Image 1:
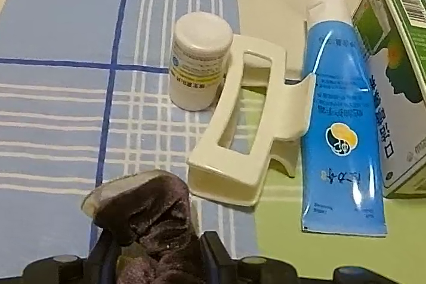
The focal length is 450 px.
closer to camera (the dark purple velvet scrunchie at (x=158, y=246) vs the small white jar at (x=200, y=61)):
The dark purple velvet scrunchie.
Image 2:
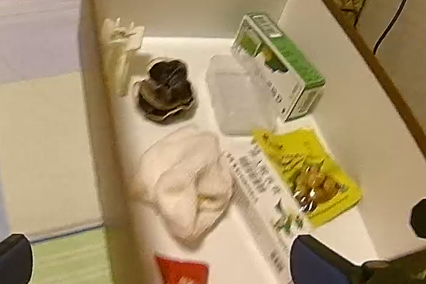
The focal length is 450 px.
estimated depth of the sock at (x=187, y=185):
325 mm.
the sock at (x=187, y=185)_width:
70 mm.
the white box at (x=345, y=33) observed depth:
405 mm.
